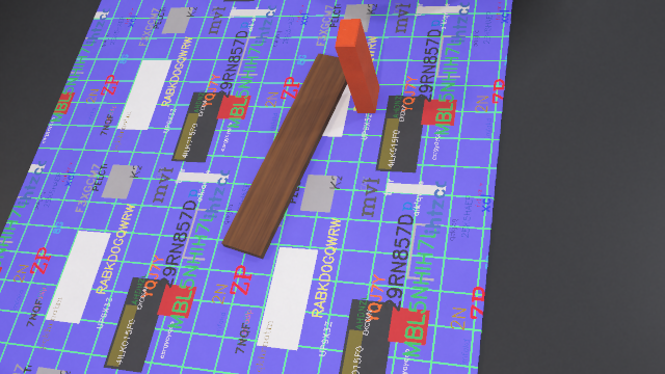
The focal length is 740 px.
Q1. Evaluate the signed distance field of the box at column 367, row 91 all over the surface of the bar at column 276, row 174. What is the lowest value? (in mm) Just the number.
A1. 12

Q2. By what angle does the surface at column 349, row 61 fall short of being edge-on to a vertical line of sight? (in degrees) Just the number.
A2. 0

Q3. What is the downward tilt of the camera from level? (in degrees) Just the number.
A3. 58

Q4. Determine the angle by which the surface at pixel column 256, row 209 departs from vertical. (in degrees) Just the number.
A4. 90

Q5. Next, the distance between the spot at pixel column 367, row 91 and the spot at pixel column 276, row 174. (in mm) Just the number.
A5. 84

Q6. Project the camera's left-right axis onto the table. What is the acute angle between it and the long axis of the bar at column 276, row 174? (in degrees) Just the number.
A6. 67

